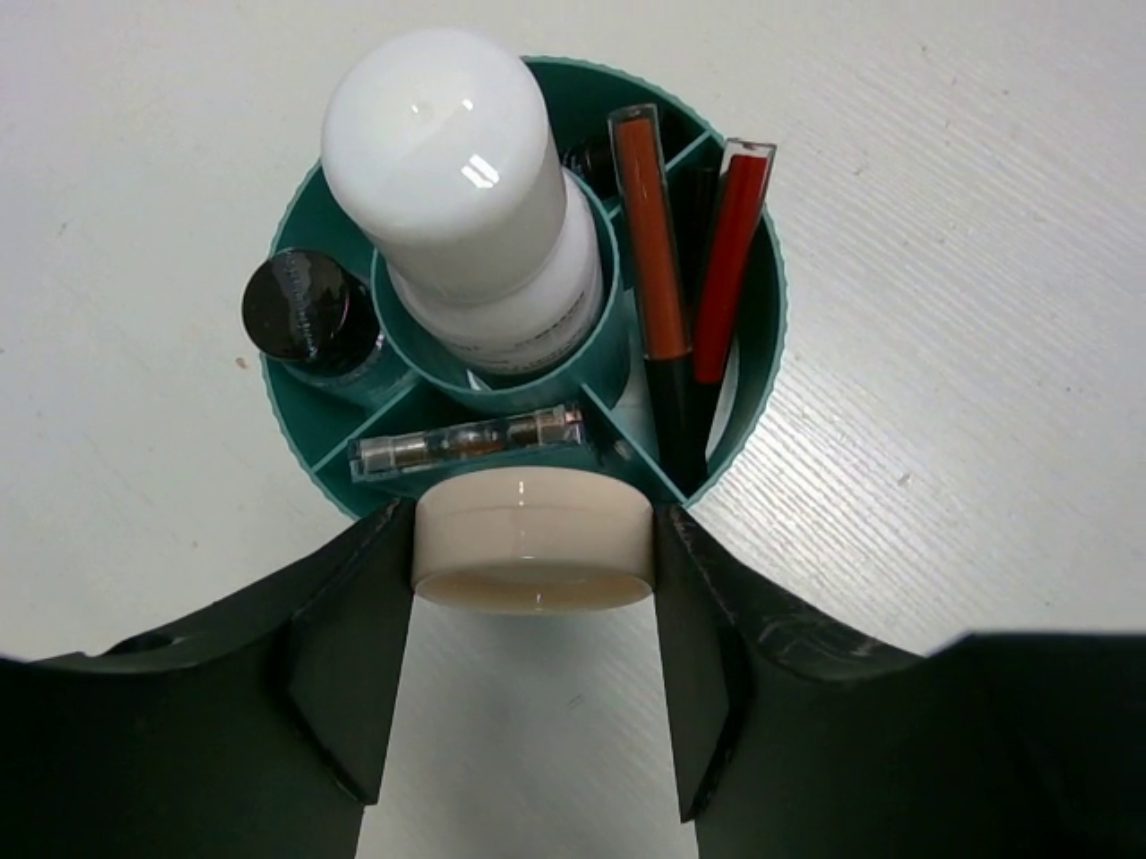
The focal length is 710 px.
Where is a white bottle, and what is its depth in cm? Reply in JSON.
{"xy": [439, 153], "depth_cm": 10.2}
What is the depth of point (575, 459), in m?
0.21
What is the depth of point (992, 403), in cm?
26.6
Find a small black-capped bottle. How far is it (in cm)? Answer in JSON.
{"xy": [308, 312], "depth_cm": 18.2}
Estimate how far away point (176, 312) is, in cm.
31.1
